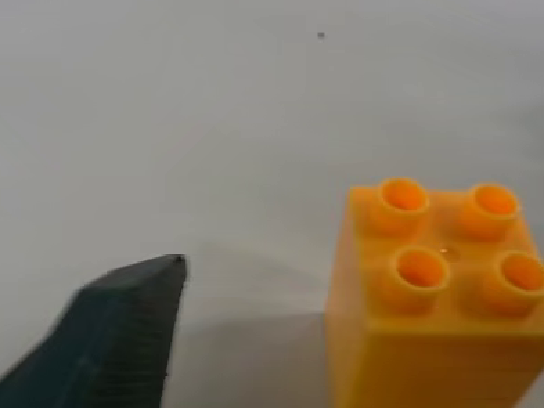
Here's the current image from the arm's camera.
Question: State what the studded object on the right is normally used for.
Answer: It is normally joined with other bricks to build toy structures.

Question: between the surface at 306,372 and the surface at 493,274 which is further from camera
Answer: The surface at 306,372.

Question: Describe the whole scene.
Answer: An orange-yellow toy brick with four hollow round studs on top sits on a plain, pale grey surface at the lower right. A dark gripper finger reaches in from the lower left, and there is a tiny dark speck on the surface near the top. The rest of the surface is mostly empty, with soft shadows.

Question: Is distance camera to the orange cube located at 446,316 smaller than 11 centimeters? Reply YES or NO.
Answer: YES.

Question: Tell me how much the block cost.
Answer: Can't tell from the photo.

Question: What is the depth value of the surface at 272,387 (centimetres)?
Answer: 9.9 centimeters.

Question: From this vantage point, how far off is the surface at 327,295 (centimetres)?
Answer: 11.4 centimeters.

